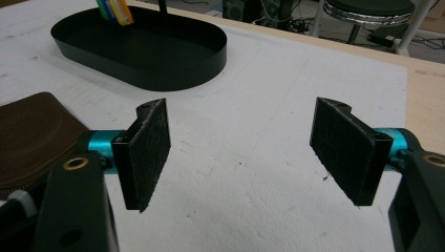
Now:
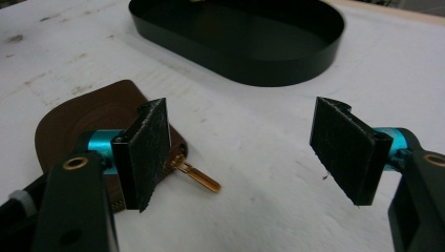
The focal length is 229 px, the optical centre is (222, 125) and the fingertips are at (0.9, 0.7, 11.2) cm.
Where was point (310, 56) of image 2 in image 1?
[201, 64]
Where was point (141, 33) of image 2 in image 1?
[64, 54]
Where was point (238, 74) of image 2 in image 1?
[146, 82]
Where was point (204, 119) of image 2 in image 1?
[115, 119]
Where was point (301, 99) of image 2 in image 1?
[194, 98]
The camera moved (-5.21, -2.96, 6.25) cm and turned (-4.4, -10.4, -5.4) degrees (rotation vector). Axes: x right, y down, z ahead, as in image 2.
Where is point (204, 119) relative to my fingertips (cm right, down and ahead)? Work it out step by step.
In image 1: (115, 119)
Lens distortion: small
Without the rotation = (115, 119) rotated by (4.4, 10.4, 5.4) degrees = (163, 95)
Shift in x = 163 - 204 = -41 px
Pixels from centre = 163 - 222 = -59 px
Depth = (focal length * move right - pixels from centre * move ahead) / shift = (229 * (-5.21) - (-59) * 6.25) / (-41) = (-1193.09 - (-368.75)) / (-41) = -824.34 / (-41) = 20.1 cm
Right of the camera = (x - centre x) * depth / focal length = (204 - 222) * 20.1 / 229 = -1.6 cm
Down from the camera = (y - centre y) * depth / focal length = (119 - 125) * 20.1 / 229 = -0.5 cm
Offset = (right, down, depth) - fingertips = (-1.6, -0.5, 20.1) - (0.9, 0.7, 11.2) = (-2.5, -1.2, 8.9) cm
Between the fingers? no
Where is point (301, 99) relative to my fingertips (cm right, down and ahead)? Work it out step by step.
In image 1: (194, 98)
Lens distortion: small
Without the rotation = (194, 98) rotated by (4.4, 10.4, 5.4) degrees = (239, 80)
Shift in x = 239 - 301 = -62 px
Pixels from centre = 239 - 222 = 17 px
Depth = (focal length * move right - pixels from centre * move ahead) / shift = (229 * (-5.21) - 17 * 6.25) / (-62) = (-1193.09 - 106.25) / (-62) = -1299.34 / (-62) = 21.0 cm
Right of the camera = (x - centre x) * depth / focal length = (301 - 222) * 21.0 / 229 = 7.2 cm
Down from the camera = (y - centre y) * depth / focal length = (99 - 125) * 21.0 / 229 = -2.4 cm
Offset = (right, down, depth) - fingertips = (7.2, -2.4, 21.0) - (0.9, 0.7, 11.2) = (6.3, -3.1, 9.8) cm
Between the fingers? no
